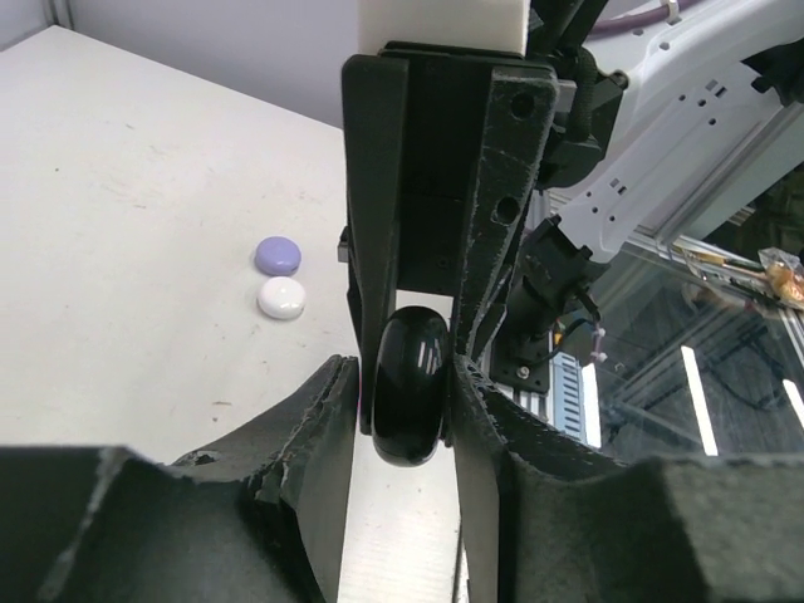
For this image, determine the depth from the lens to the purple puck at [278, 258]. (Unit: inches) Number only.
21.1
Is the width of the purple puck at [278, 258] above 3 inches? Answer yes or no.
no
